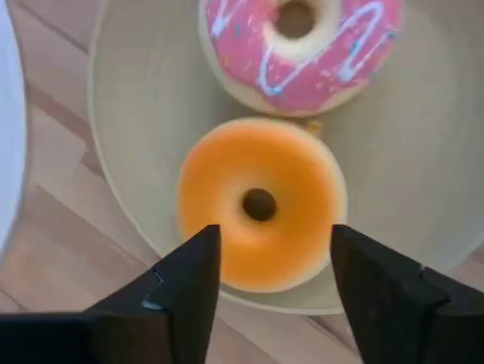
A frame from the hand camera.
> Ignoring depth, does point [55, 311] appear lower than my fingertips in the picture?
Yes.
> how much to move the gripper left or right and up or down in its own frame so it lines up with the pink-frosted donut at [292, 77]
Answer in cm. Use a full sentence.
To line the gripper up with the pink-frosted donut at [292, 77] in its own frame, it should move 0.6 centimeters to the right and 4.9 centimeters up.
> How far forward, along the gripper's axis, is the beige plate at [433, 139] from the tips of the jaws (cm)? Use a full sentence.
The remaining forward travel before the fingers are even with the beige plate at [433, 139] is 6.0 centimeters.
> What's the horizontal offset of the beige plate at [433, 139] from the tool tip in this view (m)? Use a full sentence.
Lining my fingers up with the beige plate at [433, 139] takes a sideways move of 0.075 meters to the right.
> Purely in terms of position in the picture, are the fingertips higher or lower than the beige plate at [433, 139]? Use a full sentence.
The fingertips are lower in the picture.
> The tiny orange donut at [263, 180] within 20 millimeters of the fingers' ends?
no
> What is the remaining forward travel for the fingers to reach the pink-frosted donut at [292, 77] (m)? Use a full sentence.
Ignoring sideways offset, the pink-frosted donut at [292, 77] is ahead of the fingertips along the approach axis by 0.043 meters.
